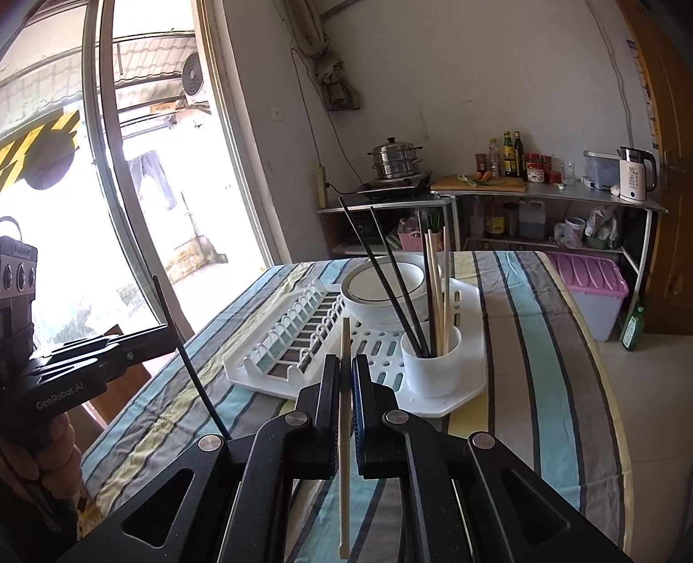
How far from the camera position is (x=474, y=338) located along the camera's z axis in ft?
0.99

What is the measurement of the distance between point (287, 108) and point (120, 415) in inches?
51.87

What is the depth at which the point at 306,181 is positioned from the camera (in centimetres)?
130.1

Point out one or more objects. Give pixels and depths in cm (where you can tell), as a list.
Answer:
- purple-lidded bin (592, 289)
- pale wooden chopstick (344, 442)
- striped tablecloth (547, 352): 26.0 cm

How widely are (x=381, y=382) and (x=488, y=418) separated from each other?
0.12 metres

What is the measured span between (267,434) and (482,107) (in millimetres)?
1510

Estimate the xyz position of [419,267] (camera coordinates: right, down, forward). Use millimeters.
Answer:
(101, -20, 376)

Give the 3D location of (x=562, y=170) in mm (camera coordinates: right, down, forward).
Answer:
(1015, -537, 937)

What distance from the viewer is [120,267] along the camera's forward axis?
2.554 ft

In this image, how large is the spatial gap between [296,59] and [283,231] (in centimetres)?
93.2

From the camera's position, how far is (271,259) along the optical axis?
1.29 m

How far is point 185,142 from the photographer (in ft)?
7.14

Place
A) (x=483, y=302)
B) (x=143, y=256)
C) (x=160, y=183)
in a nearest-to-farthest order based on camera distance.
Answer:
(x=483, y=302) → (x=143, y=256) → (x=160, y=183)

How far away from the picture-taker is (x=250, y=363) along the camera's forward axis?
0.34 meters

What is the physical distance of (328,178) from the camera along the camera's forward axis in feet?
4.65

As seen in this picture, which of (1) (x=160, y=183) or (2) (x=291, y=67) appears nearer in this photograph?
(2) (x=291, y=67)

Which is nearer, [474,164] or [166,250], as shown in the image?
[474,164]

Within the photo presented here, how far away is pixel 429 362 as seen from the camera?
229 millimetres
